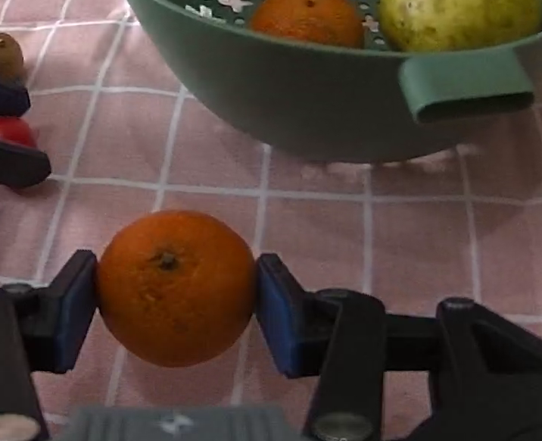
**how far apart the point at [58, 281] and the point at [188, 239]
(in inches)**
1.2

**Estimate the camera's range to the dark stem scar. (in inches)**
5.0

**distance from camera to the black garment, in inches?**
No black garment visible

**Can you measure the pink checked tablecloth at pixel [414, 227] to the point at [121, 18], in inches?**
6.9

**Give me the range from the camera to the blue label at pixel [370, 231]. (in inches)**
Can't see any blue label

